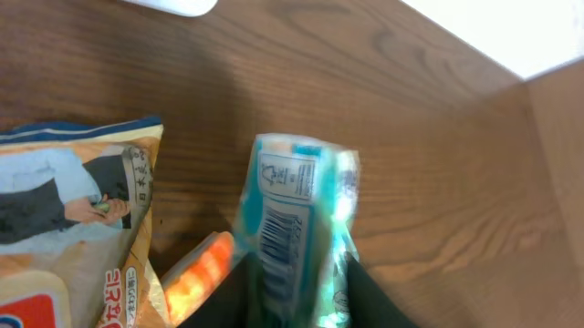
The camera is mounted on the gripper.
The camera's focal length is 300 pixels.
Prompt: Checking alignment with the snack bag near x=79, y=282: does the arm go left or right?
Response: Left

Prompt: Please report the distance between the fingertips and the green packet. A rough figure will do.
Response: Approximately 0.02 m

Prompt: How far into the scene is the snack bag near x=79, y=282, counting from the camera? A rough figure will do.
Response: Approximately 0.09 m

